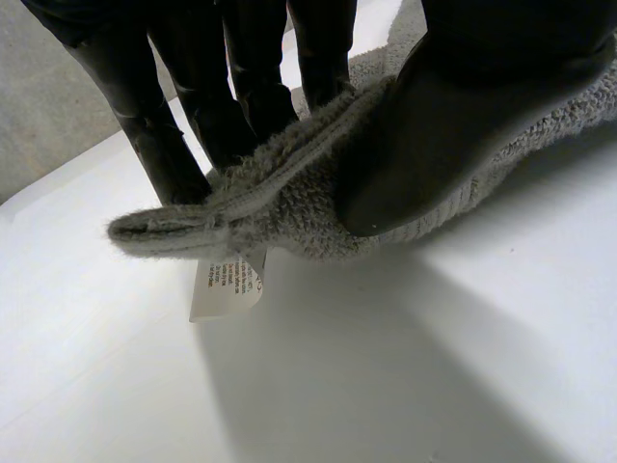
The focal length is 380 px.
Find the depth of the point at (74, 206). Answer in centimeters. About 45.0 cm from the camera.
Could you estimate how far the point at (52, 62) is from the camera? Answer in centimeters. Around 55.0 cm.
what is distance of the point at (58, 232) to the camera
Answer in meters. About 0.409 m.
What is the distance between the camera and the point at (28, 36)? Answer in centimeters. 52.7 cm or so.
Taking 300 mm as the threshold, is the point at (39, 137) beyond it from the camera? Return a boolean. true
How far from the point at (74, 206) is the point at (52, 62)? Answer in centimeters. It comes to 25.9 cm.
